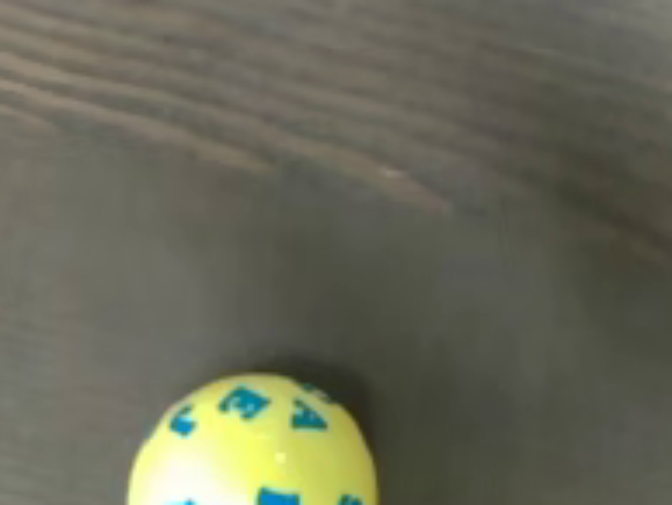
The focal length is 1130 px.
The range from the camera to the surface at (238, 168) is 15.3 inches.
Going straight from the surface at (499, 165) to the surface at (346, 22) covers 3.0 inches.
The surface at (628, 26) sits 15.9 inches from the camera.
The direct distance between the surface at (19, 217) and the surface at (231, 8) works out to 4.1 inches.
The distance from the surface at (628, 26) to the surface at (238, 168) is 5.8 inches.
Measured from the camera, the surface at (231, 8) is 16.3 inches away.
